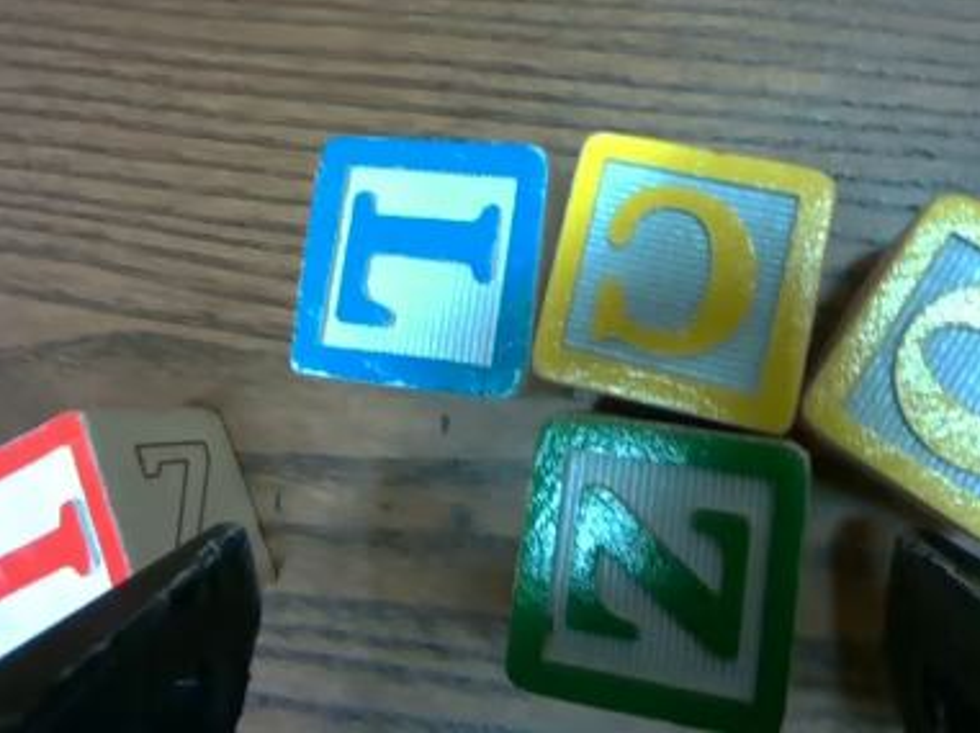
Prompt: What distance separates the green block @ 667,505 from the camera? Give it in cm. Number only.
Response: 9.0

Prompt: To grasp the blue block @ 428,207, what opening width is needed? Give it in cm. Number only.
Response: 2.9

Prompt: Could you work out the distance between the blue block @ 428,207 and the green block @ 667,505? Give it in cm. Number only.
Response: 4.4

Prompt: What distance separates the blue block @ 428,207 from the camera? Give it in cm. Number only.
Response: 10.1

